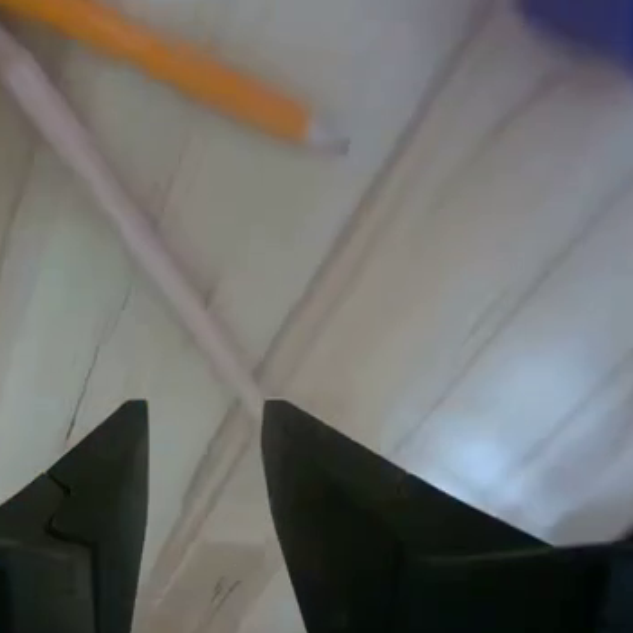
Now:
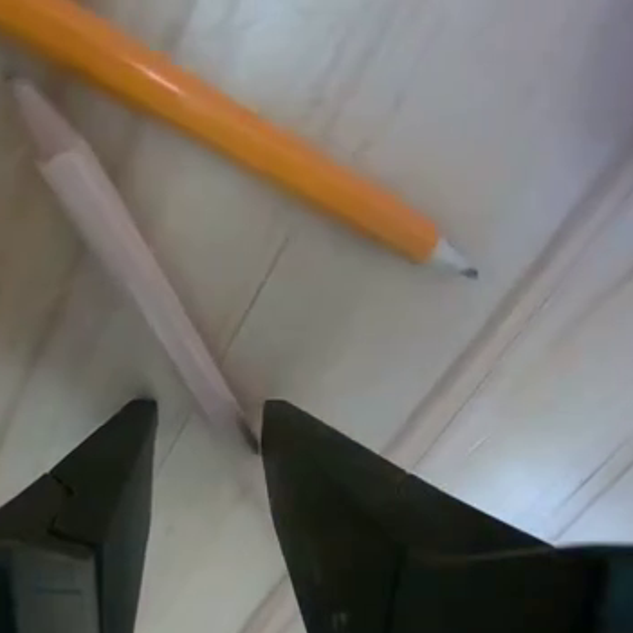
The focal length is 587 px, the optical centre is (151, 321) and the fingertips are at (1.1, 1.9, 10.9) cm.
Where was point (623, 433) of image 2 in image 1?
[491, 297]
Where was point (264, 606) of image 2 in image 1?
[217, 436]
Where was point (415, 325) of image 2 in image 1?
[306, 196]
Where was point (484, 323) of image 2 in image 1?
[361, 191]
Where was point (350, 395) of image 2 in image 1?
[263, 262]
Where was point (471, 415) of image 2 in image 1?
[360, 281]
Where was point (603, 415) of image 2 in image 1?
[475, 279]
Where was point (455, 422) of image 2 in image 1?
[348, 285]
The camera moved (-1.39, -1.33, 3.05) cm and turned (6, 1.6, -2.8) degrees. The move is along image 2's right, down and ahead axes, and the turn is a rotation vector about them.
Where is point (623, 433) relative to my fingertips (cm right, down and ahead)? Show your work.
In image 1: (491, 297)
Lens distortion: small
Corrected for the turn = (491, 297) rotated by (-6, -1.6, 2.8) degrees = (470, 374)
Parallax in x = 470 - 623 = -153 px
Pixels from centre = 470 - 151 = 319 px
Depth = (focal length × move right - pixels from centre × move ahead) / parallax = (587 × (-1.39) - 319 × 3.05) / (-153) = (-815.93 - 972.95) / (-153) = -1788.88 / (-153) = 11.7 cm
Right of the camera = (x - centre x) × depth / focal length = (623 - 151) × 11.7 / 587 = 9.4 cm
Down from the camera = (y - centre y) × depth / focal length = (433 - 321) × 11.7 / 587 = 2.2 cm
From the fingertips = (right, down, depth) - fingertips = (9.4, 2.2, 11.7) - (1.1, 1.9, 10.9) = (8.3, 0.3, 0.8) cm
If I closed now, would that point be between the fingertips? no
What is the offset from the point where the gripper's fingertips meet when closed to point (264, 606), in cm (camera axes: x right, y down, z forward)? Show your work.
In image 1: (217, 436)
Lens distortion: small
Corrected for the turn = (217, 436) rotated by (-6, -1.6, 2.8) degrees = (195, 504)
Parallax in y = 504 - 606 = -102 px
Pixels from centre = 504 - 321 = 183 px
Depth = (focal length × move down - pixels from centre × move ahead) / parallax = (587 × (-1.33) - 183 × 3.05) / (-102) = (-780.71 - 558.15) / (-102) = -1338.86 / (-102) = 13.1 cm
Right of the camera = (x - centre x) × depth / focal length = (264 - 151) × 13.1 / 587 = 2.5 cm
Down from the camera = (y - centre y) × depth / focal length = (606 - 321) × 13.1 / 587 = 6.4 cm
From the fingertips = (right, down, depth) - fingertips = (2.5, 6.4, 13.1) - (1.1, 1.9, 10.9) = (1.4, 4.5, 2.2) cm
If I closed now, would that point be between the fingertips? no
